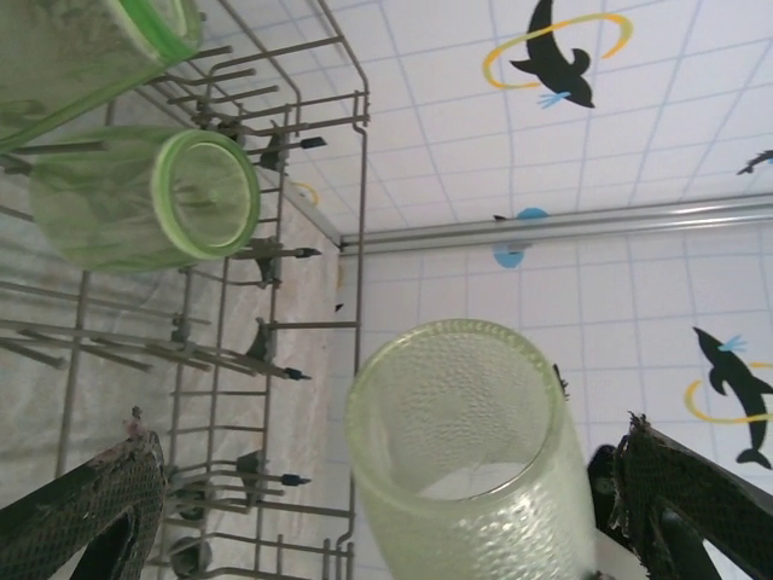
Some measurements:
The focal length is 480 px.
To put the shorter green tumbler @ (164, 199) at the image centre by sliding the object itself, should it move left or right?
right
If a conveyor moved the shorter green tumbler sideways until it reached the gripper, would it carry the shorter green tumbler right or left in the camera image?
right
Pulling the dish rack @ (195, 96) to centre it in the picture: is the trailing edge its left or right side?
left
